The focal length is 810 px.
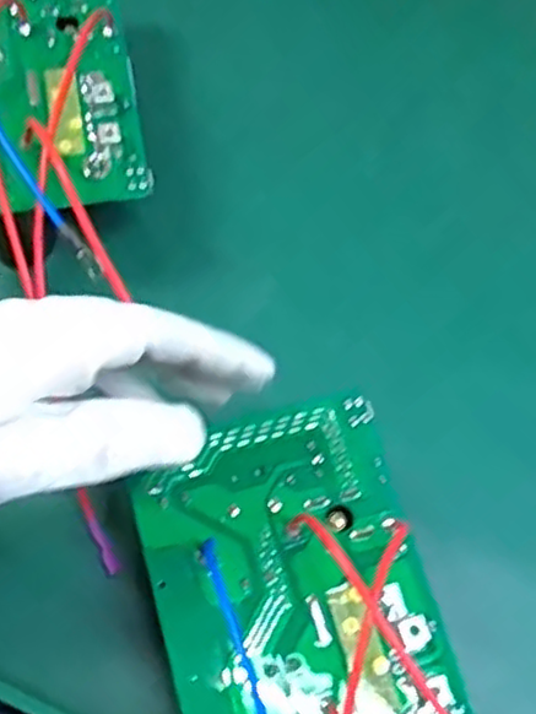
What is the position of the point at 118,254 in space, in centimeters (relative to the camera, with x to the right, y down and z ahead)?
(-7.6, -5.0, 41.0)

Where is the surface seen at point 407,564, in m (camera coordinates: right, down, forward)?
(0.057, 0.087, 0.331)

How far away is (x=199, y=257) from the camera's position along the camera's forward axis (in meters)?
0.43

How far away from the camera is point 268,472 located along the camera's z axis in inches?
13.50

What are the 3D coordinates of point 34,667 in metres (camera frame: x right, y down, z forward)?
(-0.110, 0.147, 0.362)

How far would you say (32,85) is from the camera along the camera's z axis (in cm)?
40.9

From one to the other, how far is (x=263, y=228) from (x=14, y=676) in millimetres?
266

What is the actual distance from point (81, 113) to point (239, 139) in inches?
4.06

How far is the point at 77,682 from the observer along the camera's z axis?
359 millimetres

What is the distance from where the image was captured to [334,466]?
1.136ft

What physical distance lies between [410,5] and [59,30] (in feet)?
0.70

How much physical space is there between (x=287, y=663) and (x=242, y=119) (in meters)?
0.31

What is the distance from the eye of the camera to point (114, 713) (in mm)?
354

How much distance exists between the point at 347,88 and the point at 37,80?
185mm

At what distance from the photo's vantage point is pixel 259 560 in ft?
1.06

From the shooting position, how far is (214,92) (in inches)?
18.98

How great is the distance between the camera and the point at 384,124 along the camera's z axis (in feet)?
1.62

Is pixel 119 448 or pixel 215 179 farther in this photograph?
pixel 215 179

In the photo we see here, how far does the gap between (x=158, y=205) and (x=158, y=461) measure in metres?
0.20
